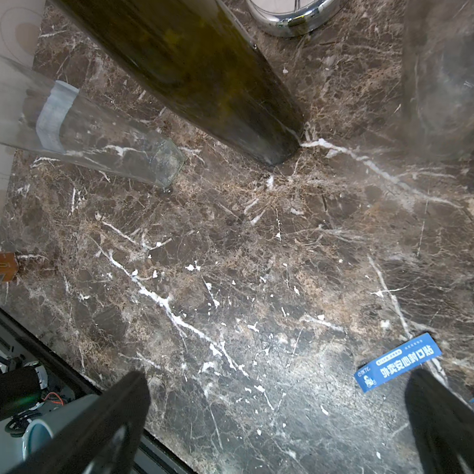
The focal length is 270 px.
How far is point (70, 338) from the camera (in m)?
0.443
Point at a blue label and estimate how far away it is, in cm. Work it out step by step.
Pixel: (419, 350)
Edge pixels: (357, 381), (435, 342)
Apparent span = sqrt((435 - 357)**2 + (381 - 342)**2) = 87 px
True span ~ 7.8 cm
Depth = focal length * true span / apparent span = 270 * 7.8 / 87 = 24.2 cm
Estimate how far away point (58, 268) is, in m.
0.466
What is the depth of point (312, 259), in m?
0.288
